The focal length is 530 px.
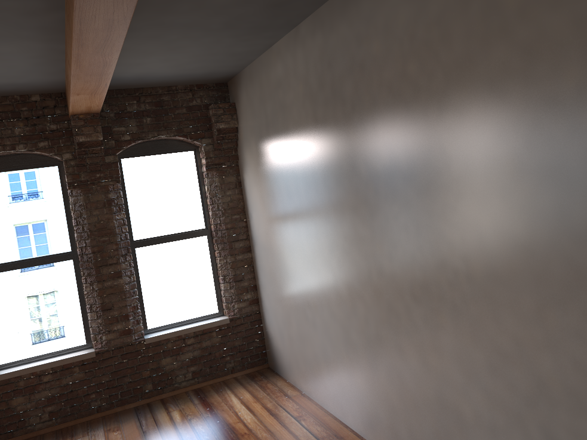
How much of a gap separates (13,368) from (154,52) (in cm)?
347

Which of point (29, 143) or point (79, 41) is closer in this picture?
point (79, 41)

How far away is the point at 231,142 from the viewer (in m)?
6.08

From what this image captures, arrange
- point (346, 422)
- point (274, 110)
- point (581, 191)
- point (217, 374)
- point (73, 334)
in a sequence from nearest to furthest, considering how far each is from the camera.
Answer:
point (581, 191)
point (346, 422)
point (274, 110)
point (73, 334)
point (217, 374)

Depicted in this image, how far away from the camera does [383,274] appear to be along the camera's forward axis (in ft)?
12.1

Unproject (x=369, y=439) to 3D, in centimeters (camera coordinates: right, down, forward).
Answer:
(60, 174, 428)

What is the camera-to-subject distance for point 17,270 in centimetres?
547

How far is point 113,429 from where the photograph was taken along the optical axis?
5.27 meters

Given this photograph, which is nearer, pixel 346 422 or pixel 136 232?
pixel 346 422

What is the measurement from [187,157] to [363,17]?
3.33 meters

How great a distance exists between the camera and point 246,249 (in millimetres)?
6255

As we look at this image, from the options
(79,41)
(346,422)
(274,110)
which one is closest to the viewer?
(79,41)

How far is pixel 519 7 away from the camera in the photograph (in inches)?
89.2

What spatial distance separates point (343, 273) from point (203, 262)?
248 cm

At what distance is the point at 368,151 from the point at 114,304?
3.48m

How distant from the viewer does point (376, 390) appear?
4.04 m

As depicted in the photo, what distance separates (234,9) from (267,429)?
11.5 feet

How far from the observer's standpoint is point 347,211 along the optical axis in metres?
3.99

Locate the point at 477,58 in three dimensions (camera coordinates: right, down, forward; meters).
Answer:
(0.90, -0.79, 2.54)

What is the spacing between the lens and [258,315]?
249 inches

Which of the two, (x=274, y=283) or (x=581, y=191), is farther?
(x=274, y=283)

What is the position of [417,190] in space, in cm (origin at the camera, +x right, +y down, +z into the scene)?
(74, -18, 315)

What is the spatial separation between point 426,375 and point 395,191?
46.6 inches
